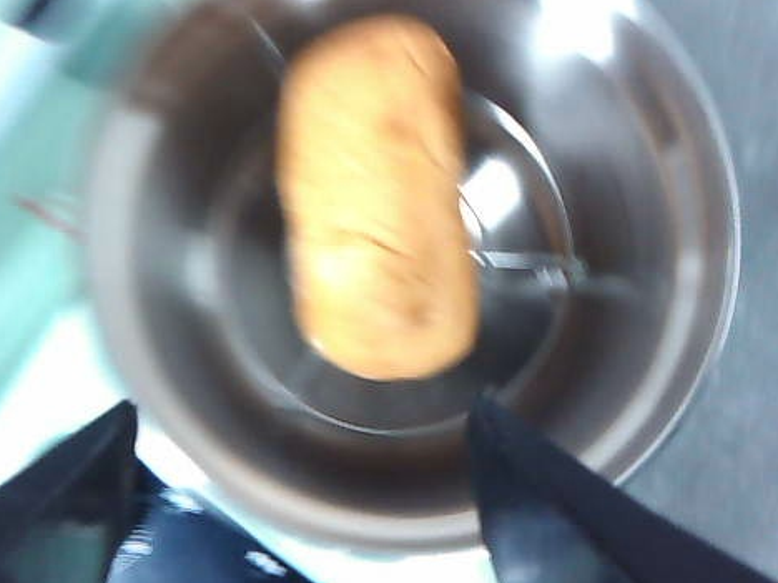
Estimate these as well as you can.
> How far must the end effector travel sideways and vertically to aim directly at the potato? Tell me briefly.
Correction is 0.7 inches to the right and 1.0 inches up.
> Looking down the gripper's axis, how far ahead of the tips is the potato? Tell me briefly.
About 2.9 inches along the axis.
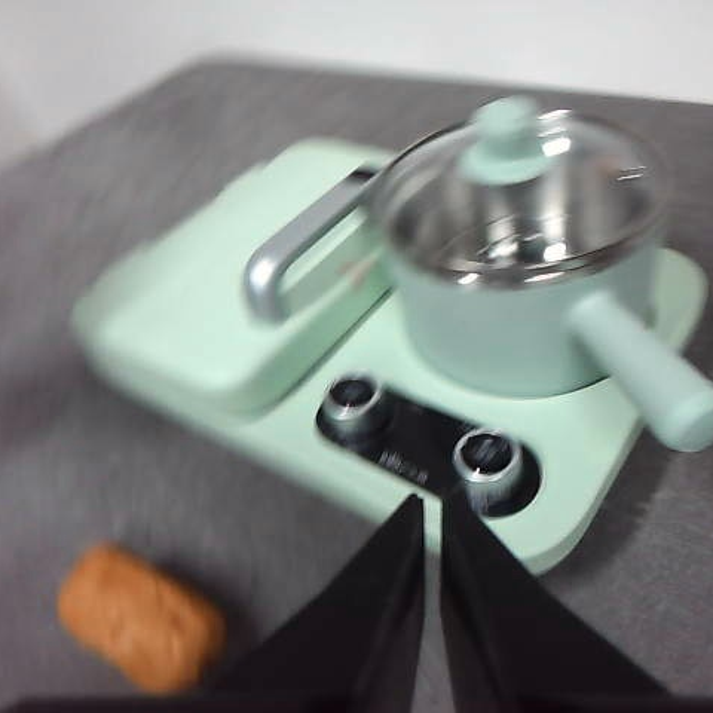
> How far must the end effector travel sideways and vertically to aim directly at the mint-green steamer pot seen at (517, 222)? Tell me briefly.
Correction is 1.9 inches to the right and 0.3 inches up.
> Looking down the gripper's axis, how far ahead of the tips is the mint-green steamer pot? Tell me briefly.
About 10.1 inches along the axis.
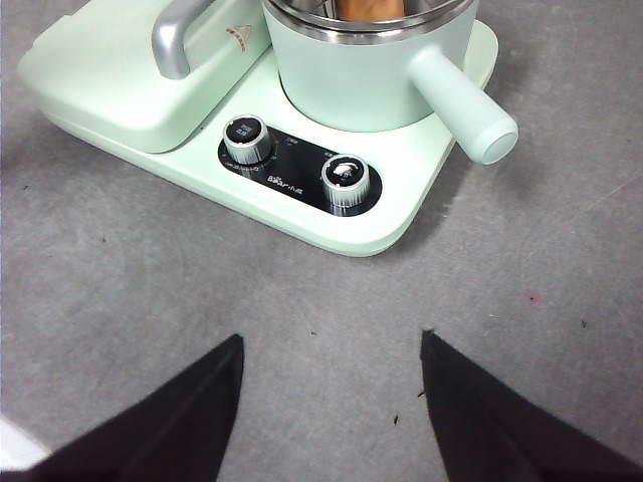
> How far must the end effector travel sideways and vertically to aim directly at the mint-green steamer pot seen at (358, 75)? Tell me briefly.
Correction is 0.7 inches to the right and 2.5 inches up.
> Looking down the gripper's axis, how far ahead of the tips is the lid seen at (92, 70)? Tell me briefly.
About 11.2 inches along the axis.
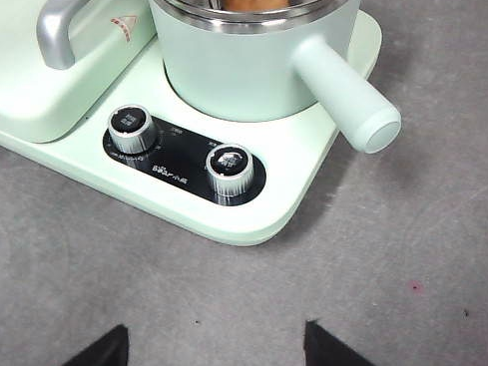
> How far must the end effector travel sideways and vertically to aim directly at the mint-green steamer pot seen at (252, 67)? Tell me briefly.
Correction is 1.0 inches to the right and 2.6 inches up.
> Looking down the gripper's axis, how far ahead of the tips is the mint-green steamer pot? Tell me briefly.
About 8.7 inches along the axis.
